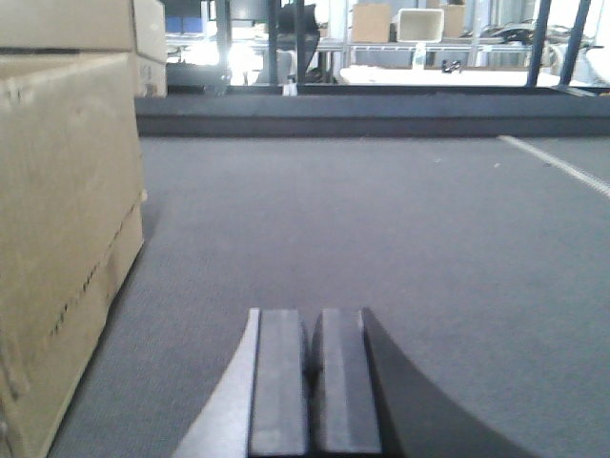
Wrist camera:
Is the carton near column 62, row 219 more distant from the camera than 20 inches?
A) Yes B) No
B
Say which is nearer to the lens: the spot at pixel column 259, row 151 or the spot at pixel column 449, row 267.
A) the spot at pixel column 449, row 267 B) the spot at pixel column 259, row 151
A
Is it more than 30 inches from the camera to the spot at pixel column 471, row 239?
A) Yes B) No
B
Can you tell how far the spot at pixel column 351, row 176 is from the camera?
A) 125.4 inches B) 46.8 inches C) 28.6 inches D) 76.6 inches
C
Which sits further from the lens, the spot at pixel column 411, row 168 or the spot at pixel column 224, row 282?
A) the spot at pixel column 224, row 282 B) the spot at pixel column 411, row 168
B
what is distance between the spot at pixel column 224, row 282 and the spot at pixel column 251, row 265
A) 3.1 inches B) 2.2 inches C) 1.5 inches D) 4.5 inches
C
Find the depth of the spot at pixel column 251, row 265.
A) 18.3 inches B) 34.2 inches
A
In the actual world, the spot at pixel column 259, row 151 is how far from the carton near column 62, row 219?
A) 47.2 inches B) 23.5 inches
B
